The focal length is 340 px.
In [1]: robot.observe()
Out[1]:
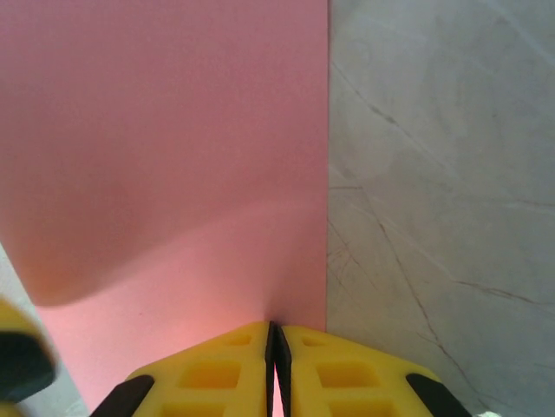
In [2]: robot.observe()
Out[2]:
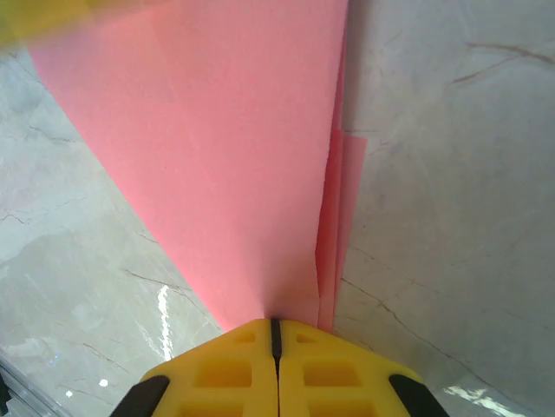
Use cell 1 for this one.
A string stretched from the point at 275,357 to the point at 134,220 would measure 2 in.
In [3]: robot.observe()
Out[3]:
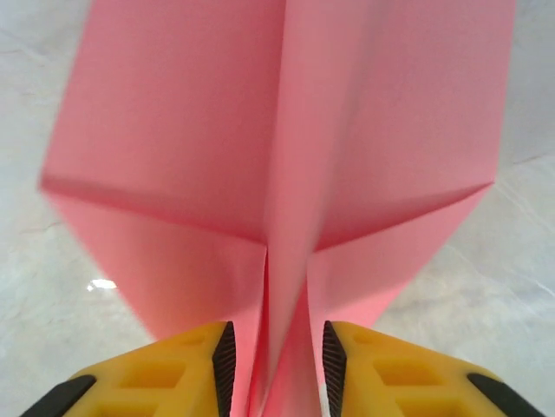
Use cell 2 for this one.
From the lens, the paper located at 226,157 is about 3 in away.
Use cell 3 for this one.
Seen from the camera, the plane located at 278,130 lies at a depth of 3 in.
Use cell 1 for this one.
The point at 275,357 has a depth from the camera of 3 in.
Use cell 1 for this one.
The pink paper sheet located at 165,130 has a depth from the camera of 3 in.
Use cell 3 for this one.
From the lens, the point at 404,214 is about 4 in away.
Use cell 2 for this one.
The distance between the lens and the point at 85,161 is 4 in.
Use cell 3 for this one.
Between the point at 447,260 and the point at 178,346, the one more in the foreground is the point at 178,346.
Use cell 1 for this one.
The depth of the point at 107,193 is 4 in.
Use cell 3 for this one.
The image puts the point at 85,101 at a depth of 3 in.
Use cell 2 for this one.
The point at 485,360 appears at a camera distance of 3 in.
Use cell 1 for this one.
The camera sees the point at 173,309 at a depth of 4 in.
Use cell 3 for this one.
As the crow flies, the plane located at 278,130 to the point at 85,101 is 2 in.
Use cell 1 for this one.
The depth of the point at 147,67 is 3 in.
